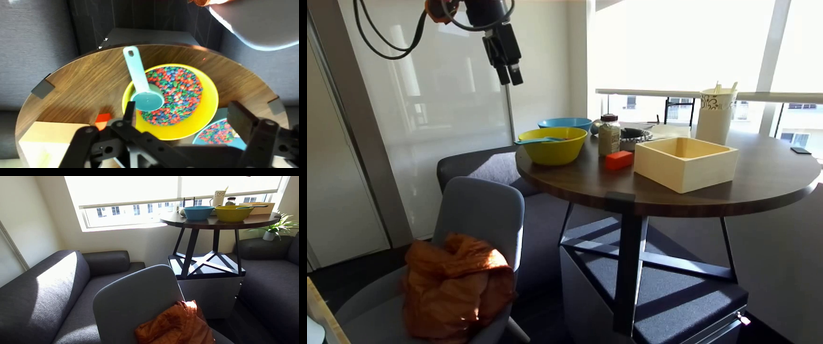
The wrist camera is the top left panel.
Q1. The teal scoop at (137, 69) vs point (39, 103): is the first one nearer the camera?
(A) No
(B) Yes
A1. B

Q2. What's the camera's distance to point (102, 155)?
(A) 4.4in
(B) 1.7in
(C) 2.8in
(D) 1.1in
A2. A

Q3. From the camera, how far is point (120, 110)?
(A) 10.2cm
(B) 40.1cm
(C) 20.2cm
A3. B

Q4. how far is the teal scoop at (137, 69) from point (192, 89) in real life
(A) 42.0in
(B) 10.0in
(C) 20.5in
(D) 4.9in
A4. D

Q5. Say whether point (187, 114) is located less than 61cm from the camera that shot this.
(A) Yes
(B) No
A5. A

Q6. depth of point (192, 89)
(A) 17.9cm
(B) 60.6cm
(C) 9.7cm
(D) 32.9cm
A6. D

